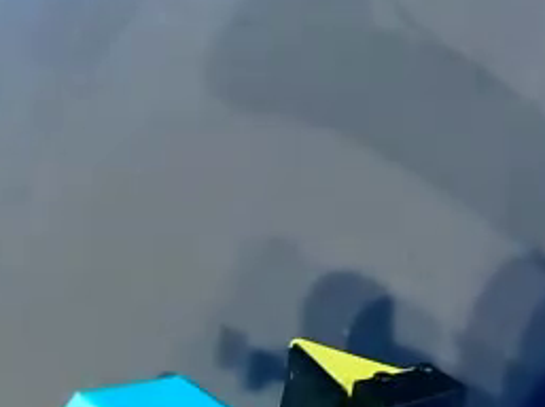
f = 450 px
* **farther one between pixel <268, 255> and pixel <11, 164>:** pixel <11, 164>
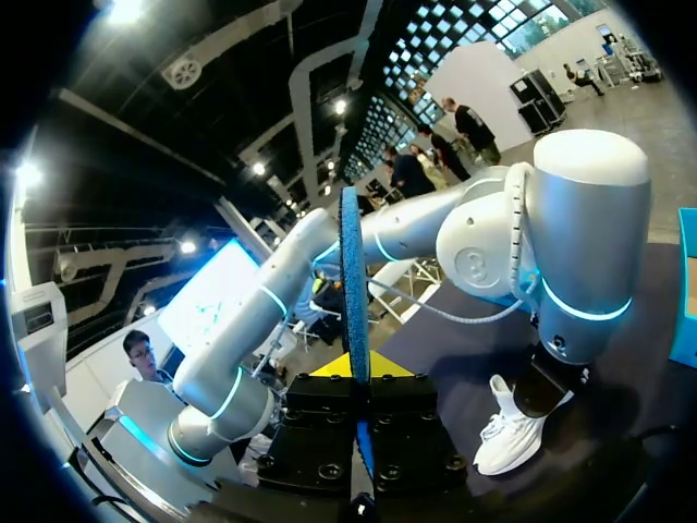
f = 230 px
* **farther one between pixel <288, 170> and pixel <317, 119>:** pixel <288, 170>
